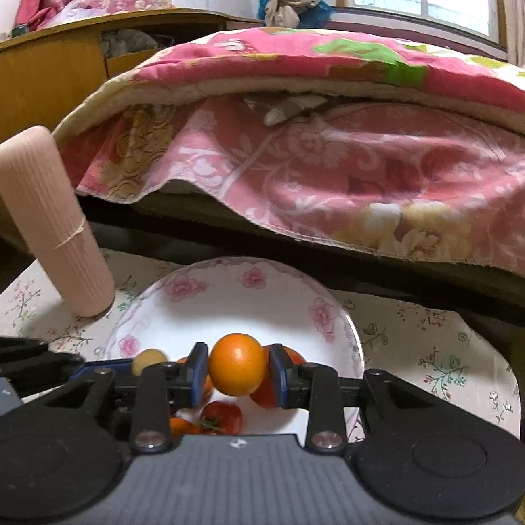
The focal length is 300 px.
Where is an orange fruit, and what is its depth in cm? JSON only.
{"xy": [238, 360], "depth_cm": 12.9}
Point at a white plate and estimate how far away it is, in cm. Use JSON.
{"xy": [204, 301], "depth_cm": 24.7}
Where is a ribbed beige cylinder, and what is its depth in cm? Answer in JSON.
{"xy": [27, 168], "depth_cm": 16.8}
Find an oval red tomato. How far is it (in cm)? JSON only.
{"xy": [220, 416], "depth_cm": 16.8}
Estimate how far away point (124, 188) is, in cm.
25.0
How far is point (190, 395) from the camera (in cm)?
9.6
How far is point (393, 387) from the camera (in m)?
0.077
